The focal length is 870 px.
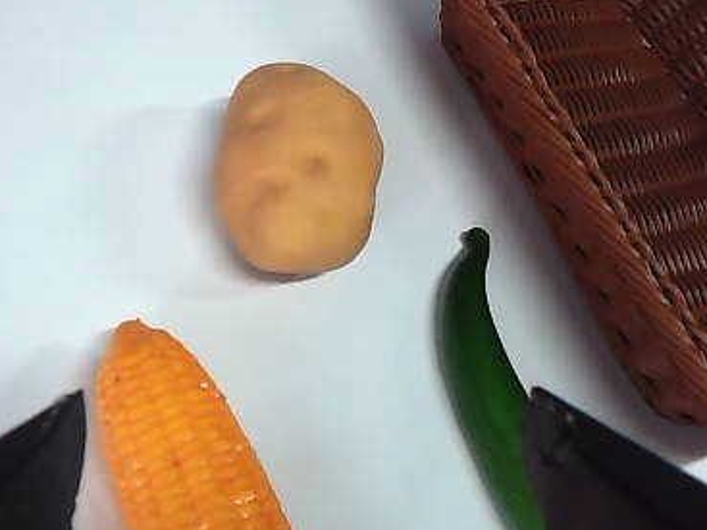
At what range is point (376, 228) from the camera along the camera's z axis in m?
0.382

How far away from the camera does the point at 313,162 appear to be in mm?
308

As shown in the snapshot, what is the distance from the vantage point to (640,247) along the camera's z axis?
0.337 m

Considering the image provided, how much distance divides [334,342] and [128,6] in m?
0.182

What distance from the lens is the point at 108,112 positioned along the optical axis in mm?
360

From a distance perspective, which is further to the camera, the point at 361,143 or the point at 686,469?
the point at 686,469

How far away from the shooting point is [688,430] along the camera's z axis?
0.384 metres

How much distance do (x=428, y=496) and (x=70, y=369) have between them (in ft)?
0.456

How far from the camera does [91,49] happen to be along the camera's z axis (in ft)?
1.222

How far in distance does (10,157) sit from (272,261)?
0.370ft

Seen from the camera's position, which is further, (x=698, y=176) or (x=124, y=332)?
(x=698, y=176)

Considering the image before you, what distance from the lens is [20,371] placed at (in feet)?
0.973

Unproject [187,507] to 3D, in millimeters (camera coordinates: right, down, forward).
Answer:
(-46, 67, 243)

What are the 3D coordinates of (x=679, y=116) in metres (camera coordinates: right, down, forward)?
(0.170, -0.078, 0.469)

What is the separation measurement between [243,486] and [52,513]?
138mm

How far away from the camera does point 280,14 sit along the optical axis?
425 mm

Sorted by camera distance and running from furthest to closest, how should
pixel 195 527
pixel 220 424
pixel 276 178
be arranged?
pixel 276 178 → pixel 220 424 → pixel 195 527

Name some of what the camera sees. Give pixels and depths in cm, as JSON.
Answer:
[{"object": "potato", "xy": [295, 166], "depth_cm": 30.6}, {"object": "cucumber", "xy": [494, 405], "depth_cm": 33.5}, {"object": "corn", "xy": [216, 521], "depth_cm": 24.1}]
